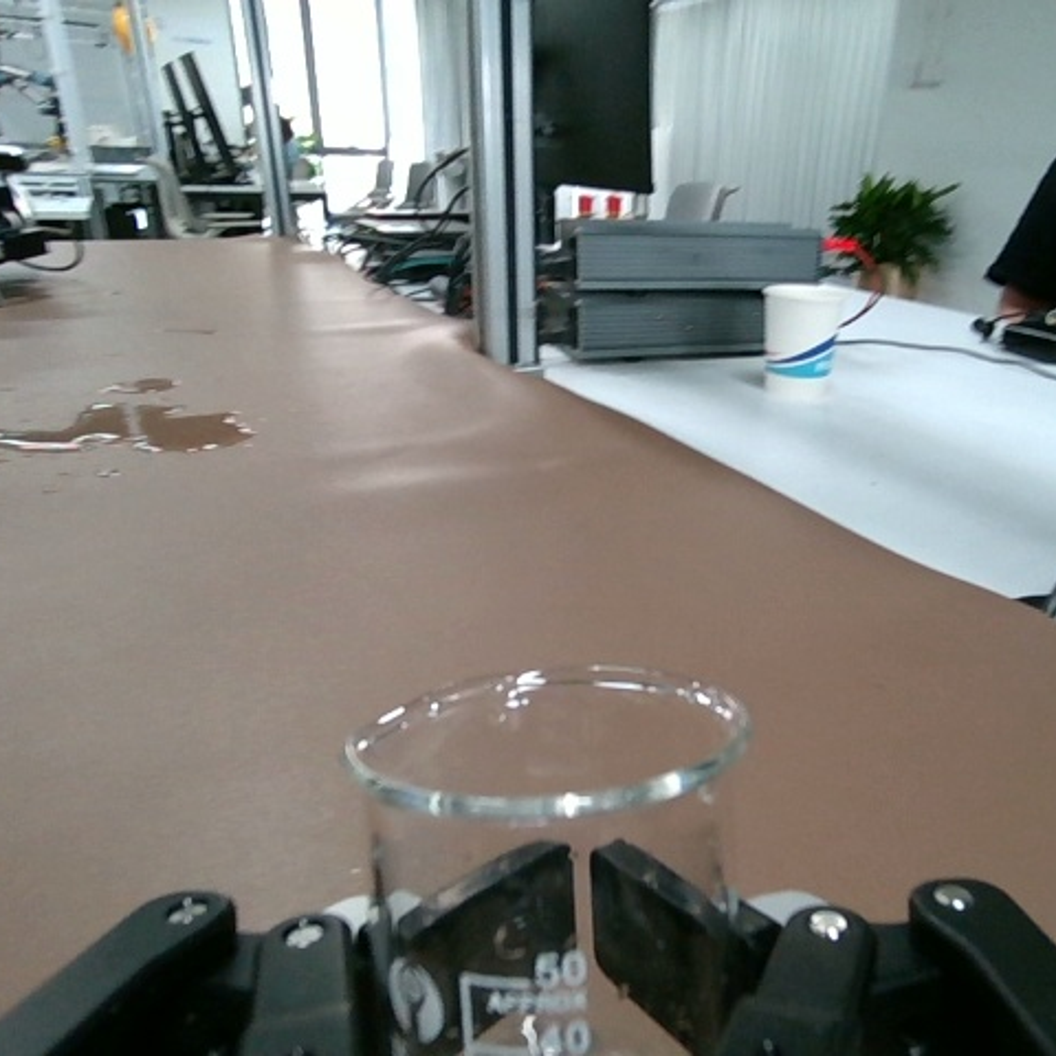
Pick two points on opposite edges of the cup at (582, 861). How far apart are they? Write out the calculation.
Real size ≈ 4.2 cm
Opposite edges: (372, 861), (722, 861)
Apparent size = 722 - 372 = 350 px
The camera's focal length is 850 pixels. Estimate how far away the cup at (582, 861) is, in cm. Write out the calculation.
Distance = focal length · real size / apparent size = 850 · 4.2 / 350 = 10.2 cm
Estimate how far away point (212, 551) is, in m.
0.386
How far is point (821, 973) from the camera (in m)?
0.102
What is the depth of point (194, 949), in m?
0.096
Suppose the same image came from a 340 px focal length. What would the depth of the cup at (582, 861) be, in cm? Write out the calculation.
Distance = focal length · real size / apparent size = 340 · 4.2 / 350 = 4.1 cm
